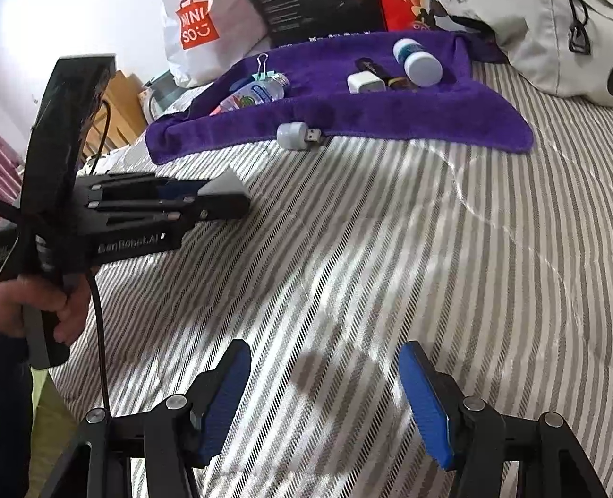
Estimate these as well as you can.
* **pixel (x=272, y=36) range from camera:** 17 inches
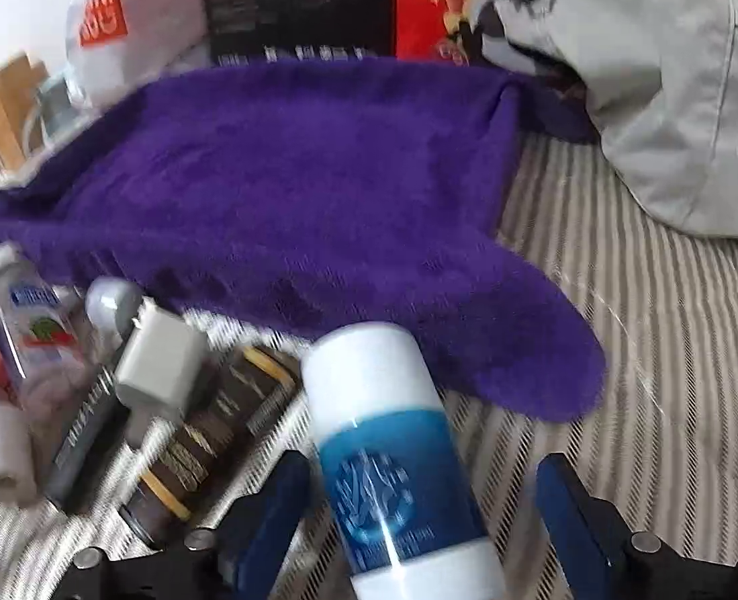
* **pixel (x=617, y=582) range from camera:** 2 inches
